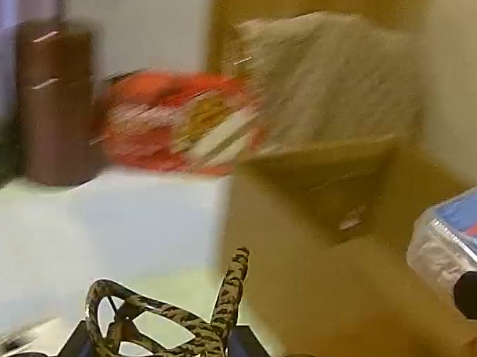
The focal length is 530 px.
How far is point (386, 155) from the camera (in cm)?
53.7
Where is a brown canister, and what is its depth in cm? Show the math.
Position in the image: (60, 144)
Endpoints: (17, 105), (93, 100)
Size in pixels = √((93 − 17)² + (105 − 100)²) = 76 px
Real size ≈ 9.1 cm
Distance = focal length × real size / size in pixels = 530 × 9.1 / 76 = 63.5 cm
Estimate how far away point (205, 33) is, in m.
0.774
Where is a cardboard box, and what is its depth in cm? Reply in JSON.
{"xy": [332, 211], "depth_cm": 54.6}
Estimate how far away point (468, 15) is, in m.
0.848
